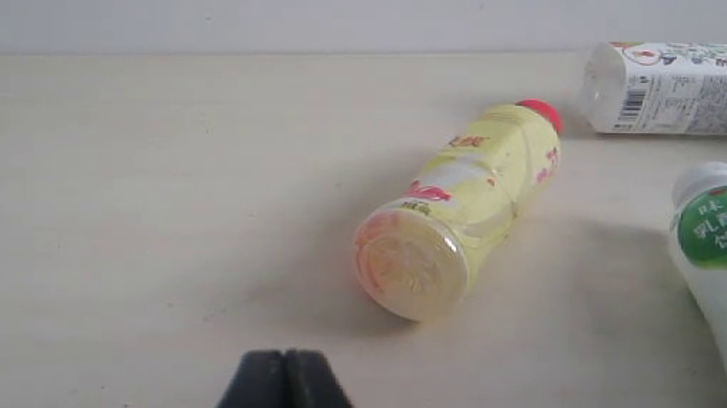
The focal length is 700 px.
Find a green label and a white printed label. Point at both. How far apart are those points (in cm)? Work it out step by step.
Green label: at (716, 261), depth: about 33.9 cm
White printed label: at (667, 88), depth: about 51.8 cm
Gap across the image: about 13.6 cm
Depth gap = 51.8 - 33.9 = 17.9 cm
Straight-line distance = sqrt(gap across the image^2 + depth gap^2) = sqrt(13.6^2 + 17.9^2) = 22.5 cm
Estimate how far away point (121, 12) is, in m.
0.634
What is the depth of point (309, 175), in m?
0.492
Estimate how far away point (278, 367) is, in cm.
10.8
